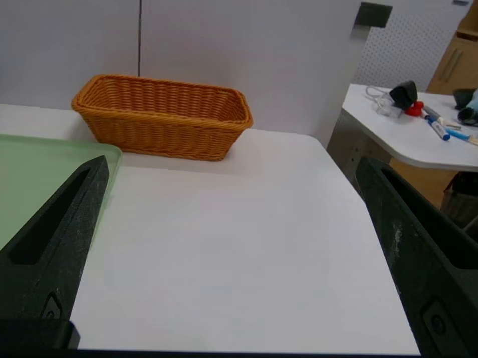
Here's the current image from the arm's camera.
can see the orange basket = yes
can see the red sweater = no
